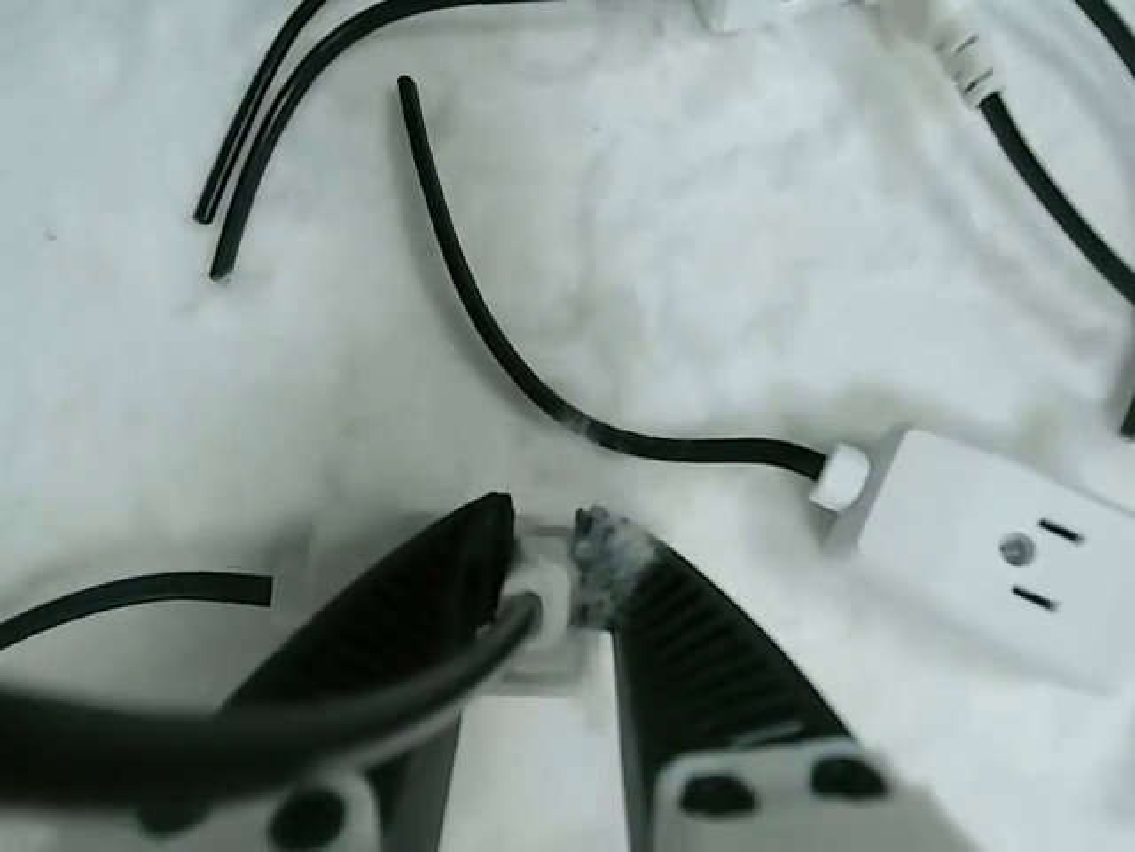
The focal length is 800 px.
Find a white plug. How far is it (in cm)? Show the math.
Position in the image: (1022, 558)
Edge pixels: (967, 630), (1038, 477)
Span in the image = sqrt((1038 - 967)^2 + (630 - 477)^2) = 169 px
True span ≈ 2.9 cm
Depth = focal length * true span / span in the image = 800 * 2.9 / 169 = 13.7 cm
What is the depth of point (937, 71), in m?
0.167
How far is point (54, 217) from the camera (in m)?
0.165
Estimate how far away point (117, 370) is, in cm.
15.8
